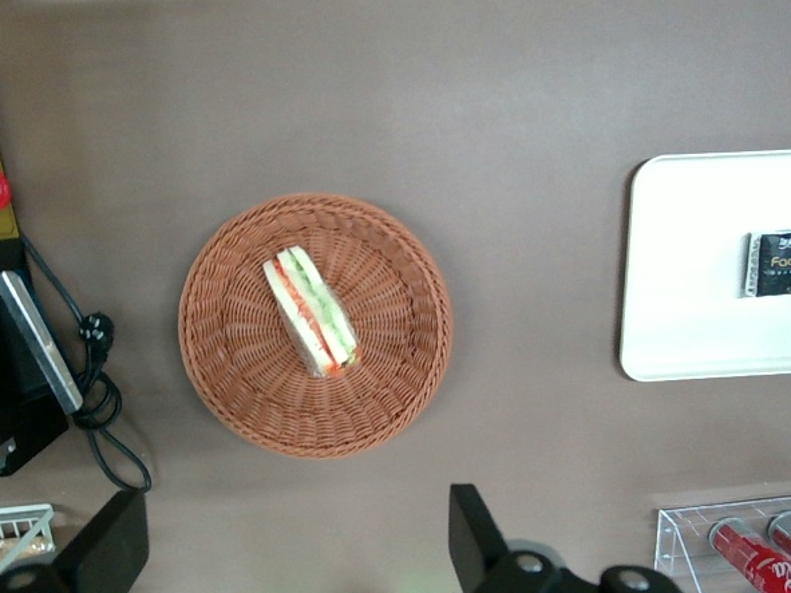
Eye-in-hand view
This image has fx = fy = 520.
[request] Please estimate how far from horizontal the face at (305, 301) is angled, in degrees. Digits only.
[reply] 41
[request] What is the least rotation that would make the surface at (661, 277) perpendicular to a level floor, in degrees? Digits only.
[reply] 90
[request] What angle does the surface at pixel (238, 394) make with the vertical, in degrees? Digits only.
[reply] 38
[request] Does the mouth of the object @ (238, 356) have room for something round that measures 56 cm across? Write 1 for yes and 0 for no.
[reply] 0
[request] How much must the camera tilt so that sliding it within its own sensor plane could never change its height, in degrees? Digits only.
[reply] 12
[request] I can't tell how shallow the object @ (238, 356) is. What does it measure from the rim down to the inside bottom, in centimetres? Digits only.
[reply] 4
